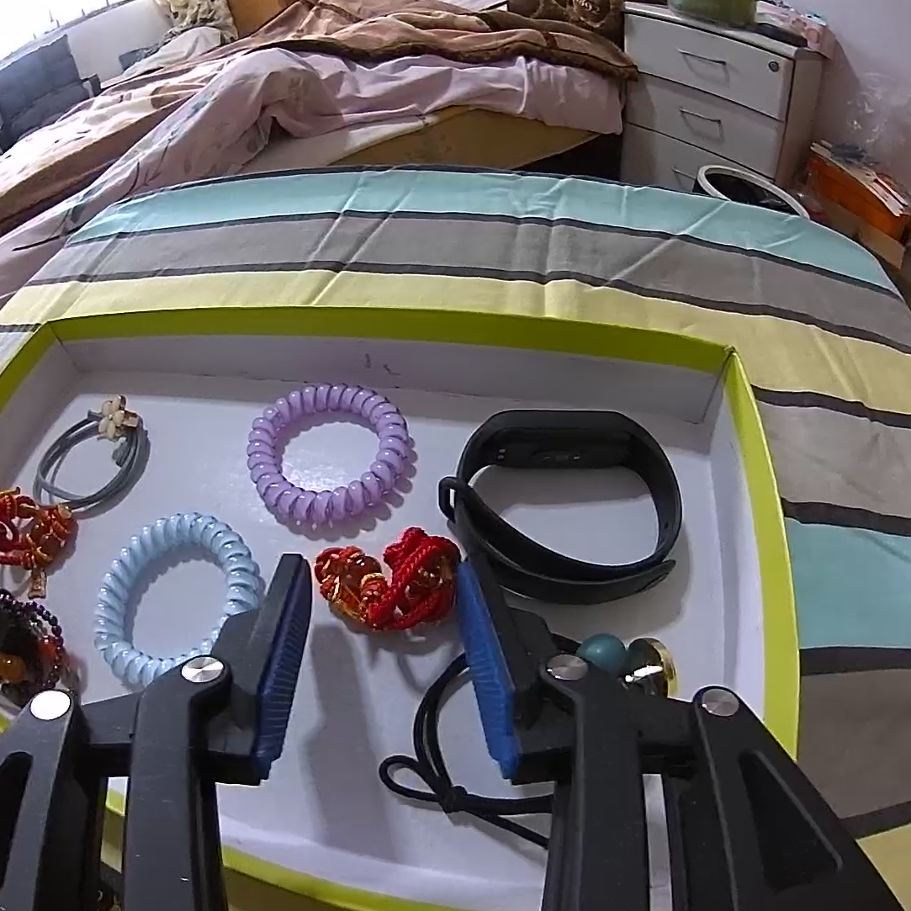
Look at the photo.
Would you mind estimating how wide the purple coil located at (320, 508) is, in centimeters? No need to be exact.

5cm

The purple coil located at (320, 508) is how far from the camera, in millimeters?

147mm

